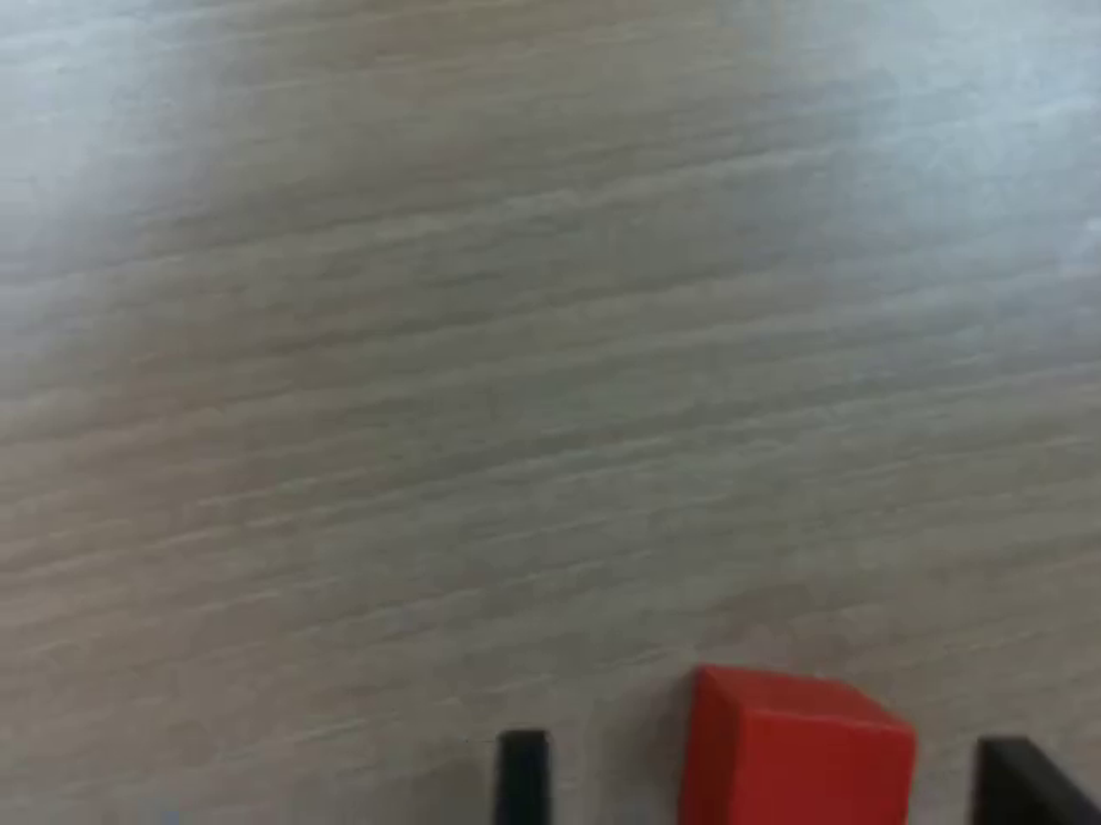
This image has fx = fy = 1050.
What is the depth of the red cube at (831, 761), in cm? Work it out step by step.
Actual size ≈ 3.4 cm
Opposite edges: (689, 744), (912, 771)
Apparent size = √((912 − 689)² + (771 − 744)²) = 225 px
Distance from the camera = focal length × actual size / apparent size = 1050 × 3.4 / 225 = 15.9 cm
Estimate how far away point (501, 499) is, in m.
0.168
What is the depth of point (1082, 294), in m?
0.179
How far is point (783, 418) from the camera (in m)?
0.173
